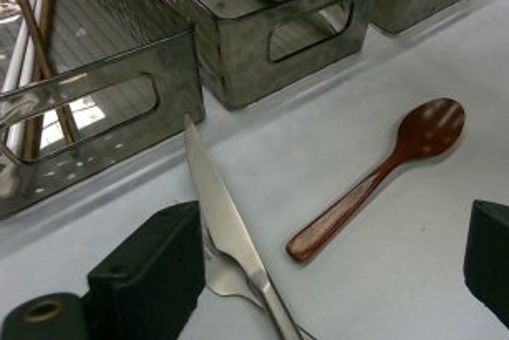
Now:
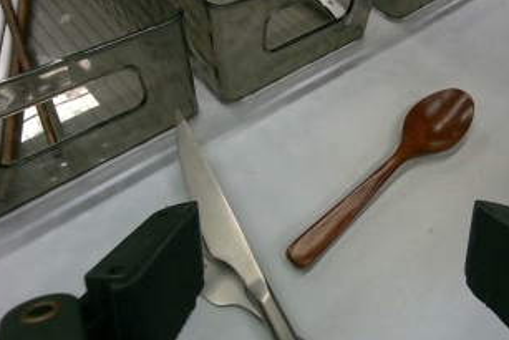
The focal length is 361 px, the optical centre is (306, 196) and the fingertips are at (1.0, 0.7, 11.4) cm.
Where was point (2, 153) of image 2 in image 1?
[24, 152]
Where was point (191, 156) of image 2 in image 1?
[199, 158]
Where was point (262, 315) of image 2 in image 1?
[263, 305]
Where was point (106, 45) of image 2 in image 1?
[124, 54]
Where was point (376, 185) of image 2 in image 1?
[371, 187]
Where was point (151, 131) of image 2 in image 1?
[161, 135]
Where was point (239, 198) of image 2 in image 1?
[243, 196]
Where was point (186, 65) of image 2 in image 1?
[195, 74]
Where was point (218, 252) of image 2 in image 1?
[222, 246]
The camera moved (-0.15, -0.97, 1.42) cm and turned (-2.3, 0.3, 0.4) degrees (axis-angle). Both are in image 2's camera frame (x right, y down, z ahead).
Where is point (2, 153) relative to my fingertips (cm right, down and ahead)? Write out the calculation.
In image 1: (24, 152)
Lens distortion: small
With the camera's turn undone = (24, 152) rotated by (2.3, -0.3, -0.4) degrees = (19, 139)
Parallax in x = 19 − 2 = 17 px
Pixels from centre = 19 − 306 = -287 px
Depth = (focal length × move right − pixels from centre × move ahead) / parallax = (361 × (-0.15) − (-287) × 1.42) / 17 = (-54.15 − (-407.54)) / 17 = 353.39 / 17 = 20.8 cm
Right of the camera ≈ -17.7 cm
Down from the camera ≈ -2.5 cm
From the fingertips = (right, down, depth) − fingertips = (-17.7, -2.5, 20.8) − (1.0, 0.7, 11.4) = (-18.7, -3.2, 9.4) cm
Would closing now pinch that exact spot? no
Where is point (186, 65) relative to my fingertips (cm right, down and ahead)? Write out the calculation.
In image 1: (195, 74)
Lens distortion: small
With the camera's turn undone = (195, 74) rotated by (2.3, -0.3, -0.4) degrees = (190, 58)
Parallax in y = 58 − 65 = -7 px, too small to triangulate
Depth by eye ≈ 21.4 cm
Right of the camera = (x − centre x) × depth / focal length = (186 − 306) × 21.4 / 361 = -7.1 cm
Down from the camera = (y − centre y) × depth / focal length = (65 − 196) × 21.4 / 361 = -7.8 cm
From the fingertips = (right, down, depth) − fingertips = (-7.1, -7.8, 21.4) − (1.0, 0.7, 11.4) = (-8.1, -8.5, 10.0) cm
Would closing now pinch that exact spot? no
